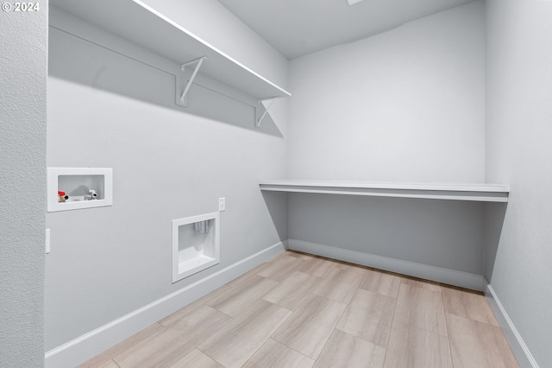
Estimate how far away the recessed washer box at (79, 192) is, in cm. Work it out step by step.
Edges: (46, 189), (113, 189)
Physical size ≈ 32.8 cm
Apparent size = 113 - 46 = 67 px
Focal length ≈ 230 px
Distance from the camera = focal length · physical size / apparent size = 230 · 32.8 / 67 = 112.6 cm
